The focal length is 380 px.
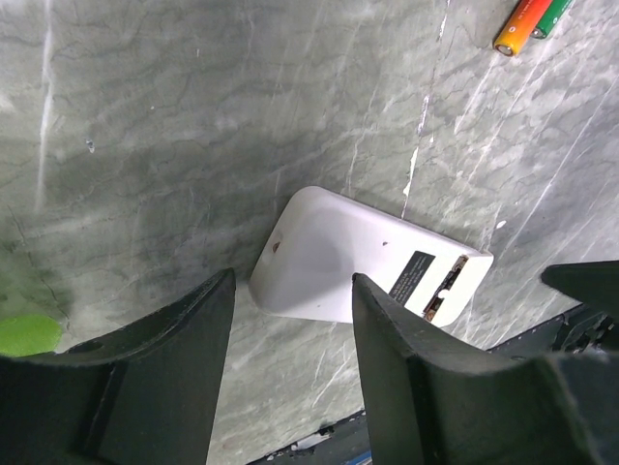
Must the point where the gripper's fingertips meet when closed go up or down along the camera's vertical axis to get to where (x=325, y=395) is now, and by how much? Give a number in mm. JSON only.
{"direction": "down", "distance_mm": 82}

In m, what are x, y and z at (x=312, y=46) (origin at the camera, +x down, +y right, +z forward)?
(-0.061, 0.002, 0.122)

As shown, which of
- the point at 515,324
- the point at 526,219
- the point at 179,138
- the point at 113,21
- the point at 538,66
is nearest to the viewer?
the point at 113,21

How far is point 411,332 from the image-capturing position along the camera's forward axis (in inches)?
3.47

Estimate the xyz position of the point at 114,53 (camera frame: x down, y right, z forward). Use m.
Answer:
(-0.047, -0.051, 0.098)

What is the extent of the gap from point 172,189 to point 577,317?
43.0 cm

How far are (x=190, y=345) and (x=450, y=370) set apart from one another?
63mm

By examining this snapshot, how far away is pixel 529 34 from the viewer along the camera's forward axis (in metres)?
0.153

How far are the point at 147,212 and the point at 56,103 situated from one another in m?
0.040

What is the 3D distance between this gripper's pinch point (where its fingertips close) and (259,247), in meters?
0.019

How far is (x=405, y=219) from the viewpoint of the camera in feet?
0.613

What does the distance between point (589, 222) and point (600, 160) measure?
2.46 inches

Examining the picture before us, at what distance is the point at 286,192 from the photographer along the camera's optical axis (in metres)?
0.145

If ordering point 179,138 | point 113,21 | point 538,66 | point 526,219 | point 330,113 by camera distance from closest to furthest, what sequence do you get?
point 113,21
point 179,138
point 330,113
point 538,66
point 526,219

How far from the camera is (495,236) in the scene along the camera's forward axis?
23.6 cm

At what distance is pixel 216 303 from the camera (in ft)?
0.388

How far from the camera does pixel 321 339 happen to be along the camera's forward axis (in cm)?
20.3

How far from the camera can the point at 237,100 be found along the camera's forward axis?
11.9 centimetres

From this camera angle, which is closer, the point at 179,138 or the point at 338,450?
the point at 179,138

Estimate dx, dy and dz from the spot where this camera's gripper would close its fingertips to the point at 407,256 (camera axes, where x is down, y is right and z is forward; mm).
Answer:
(-8, 51, 22)

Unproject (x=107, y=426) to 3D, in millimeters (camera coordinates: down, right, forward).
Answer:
(30, -31, 59)

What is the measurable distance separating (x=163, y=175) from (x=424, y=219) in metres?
0.129

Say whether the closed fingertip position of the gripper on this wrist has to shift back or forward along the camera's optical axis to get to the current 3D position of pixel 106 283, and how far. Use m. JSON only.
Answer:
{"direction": "back", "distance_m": 0.020}

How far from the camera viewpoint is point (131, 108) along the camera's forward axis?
4.19 inches

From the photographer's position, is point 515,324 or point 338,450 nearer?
point 338,450

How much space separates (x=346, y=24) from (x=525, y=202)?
0.563 ft

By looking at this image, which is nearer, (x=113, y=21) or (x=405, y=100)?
(x=113, y=21)
